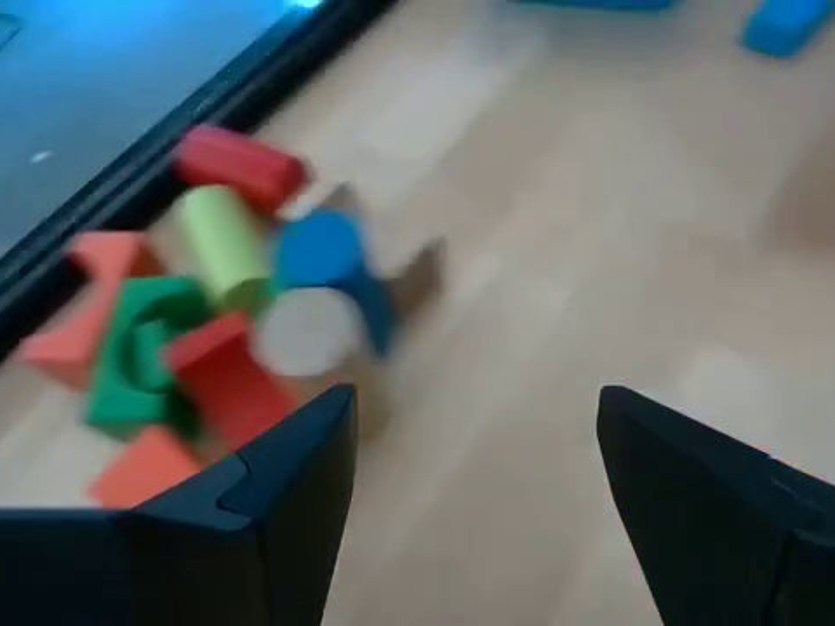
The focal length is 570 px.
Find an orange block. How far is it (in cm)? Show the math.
Position in the image: (113, 254)
Opposite edges: (42, 371), (136, 231)
Size in the image = sqrt((136 - 42)^2 + (371 - 231)^2) = 169 px
Real size ≈ 6.5 cm
Depth = focal length * real size / size in the image = 570 * 6.5 / 169 = 21.9 cm
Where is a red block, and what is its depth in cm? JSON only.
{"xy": [228, 159], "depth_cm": 25.5}
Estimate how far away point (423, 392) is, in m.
0.213
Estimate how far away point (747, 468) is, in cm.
7.1
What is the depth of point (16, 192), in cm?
163.0
